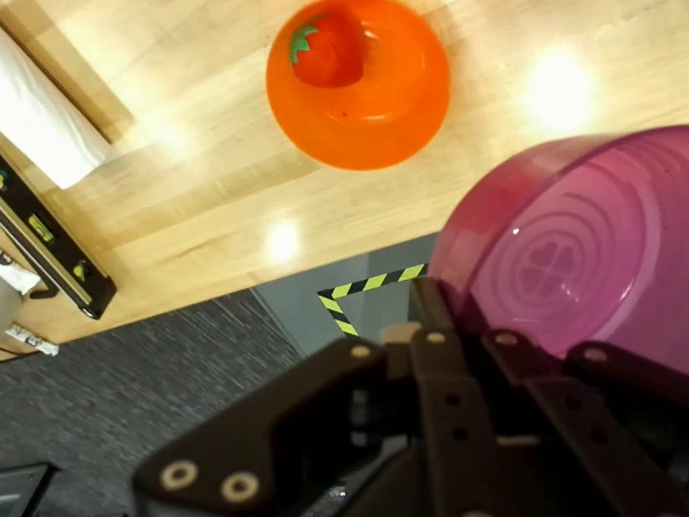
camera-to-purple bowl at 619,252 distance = 20 centimetres
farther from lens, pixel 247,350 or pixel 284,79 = pixel 247,350
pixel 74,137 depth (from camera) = 40 centimetres
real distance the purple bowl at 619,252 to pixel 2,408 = 342 centimetres
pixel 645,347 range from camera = 20 centimetres
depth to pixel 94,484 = 334 centimetres
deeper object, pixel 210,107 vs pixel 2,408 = pixel 2,408
